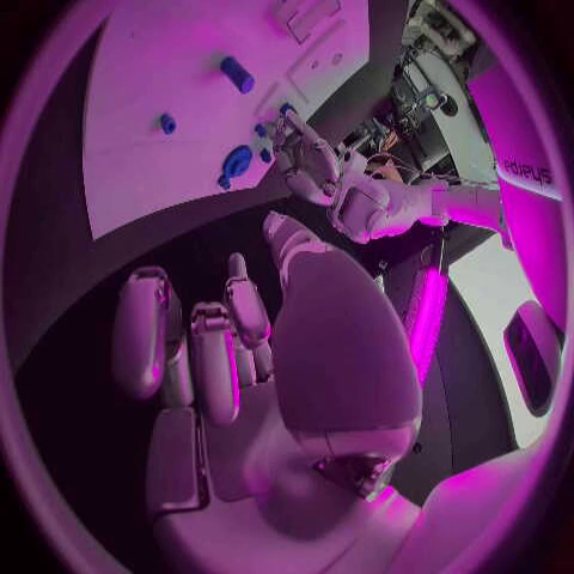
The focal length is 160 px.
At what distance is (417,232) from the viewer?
72.27 inches

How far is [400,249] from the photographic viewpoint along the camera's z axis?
207.5 cm

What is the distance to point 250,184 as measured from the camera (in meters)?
0.39

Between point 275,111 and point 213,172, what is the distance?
0.13 m

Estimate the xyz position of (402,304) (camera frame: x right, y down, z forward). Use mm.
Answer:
(1596, 197, 1806)

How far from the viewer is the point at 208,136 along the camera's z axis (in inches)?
6.62

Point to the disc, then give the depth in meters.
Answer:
[238,159], 0.244 meters

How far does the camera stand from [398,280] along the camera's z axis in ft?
6.59

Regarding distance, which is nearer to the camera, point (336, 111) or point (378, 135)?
point (336, 111)

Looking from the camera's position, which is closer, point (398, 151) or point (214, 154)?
point (214, 154)

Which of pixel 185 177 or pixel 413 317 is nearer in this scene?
pixel 185 177

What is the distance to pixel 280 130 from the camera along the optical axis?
22.7 centimetres

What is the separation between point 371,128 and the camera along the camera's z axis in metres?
1.02

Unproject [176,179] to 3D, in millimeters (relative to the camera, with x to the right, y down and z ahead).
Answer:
(-155, -124, 186)

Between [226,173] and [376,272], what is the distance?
2.68 m

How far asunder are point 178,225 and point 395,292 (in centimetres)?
249.7

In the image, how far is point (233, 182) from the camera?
0.32 metres

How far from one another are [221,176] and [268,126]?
11.3 centimetres
